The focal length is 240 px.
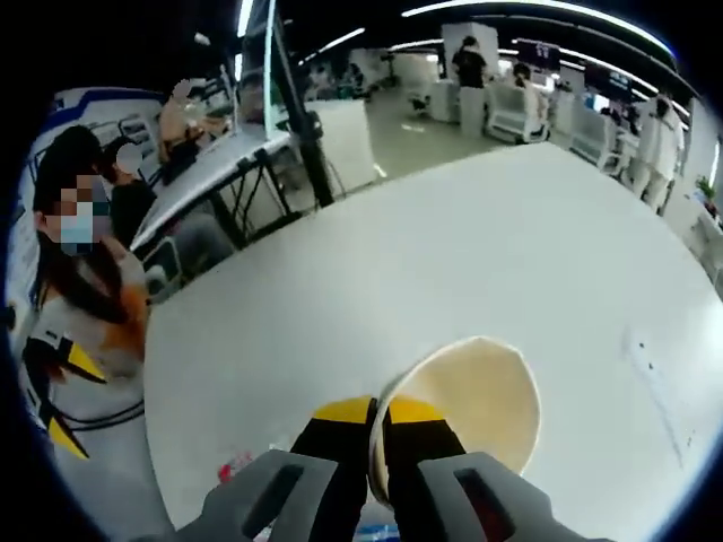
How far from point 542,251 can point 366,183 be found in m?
1.75

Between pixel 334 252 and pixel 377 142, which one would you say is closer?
pixel 334 252

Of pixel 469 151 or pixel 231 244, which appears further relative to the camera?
pixel 469 151

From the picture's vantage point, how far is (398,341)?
0.23 m

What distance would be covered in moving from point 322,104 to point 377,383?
2130mm

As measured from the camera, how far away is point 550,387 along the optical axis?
0.544 feet

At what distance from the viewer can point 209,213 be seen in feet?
3.30

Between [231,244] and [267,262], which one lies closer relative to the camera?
[267,262]

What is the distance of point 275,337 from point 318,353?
0.06m

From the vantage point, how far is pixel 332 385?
0.21 metres

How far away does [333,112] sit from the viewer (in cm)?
131.1

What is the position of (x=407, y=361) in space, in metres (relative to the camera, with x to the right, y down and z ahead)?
(0.032, 0.074, 0.212)

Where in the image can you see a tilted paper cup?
[469,401]

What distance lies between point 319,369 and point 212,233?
3.852 ft

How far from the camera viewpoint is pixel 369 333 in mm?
236

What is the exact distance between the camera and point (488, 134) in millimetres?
2394

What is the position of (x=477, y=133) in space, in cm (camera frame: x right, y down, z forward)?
(131.5, -187.5, 238.7)

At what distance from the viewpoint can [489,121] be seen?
1918 millimetres
